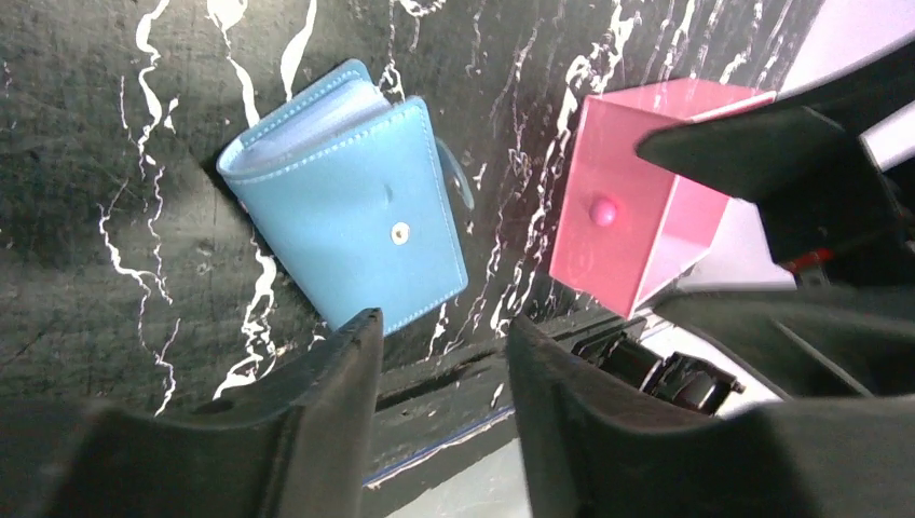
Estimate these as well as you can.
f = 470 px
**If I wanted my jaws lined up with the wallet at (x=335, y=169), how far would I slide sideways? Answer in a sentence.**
The sideways correction needed to align the end effector with the wallet at (x=335, y=169) is 3.9 cm to the left.

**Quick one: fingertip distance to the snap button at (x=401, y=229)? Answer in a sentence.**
The Euclidean distance from the gripper fingertips to the snap button at (x=401, y=229) is 6.1 cm.

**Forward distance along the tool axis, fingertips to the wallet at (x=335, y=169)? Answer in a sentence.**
Only counting the approach direction, the wallet at (x=335, y=169) is forward of the fingertip plane by 5.1 cm.

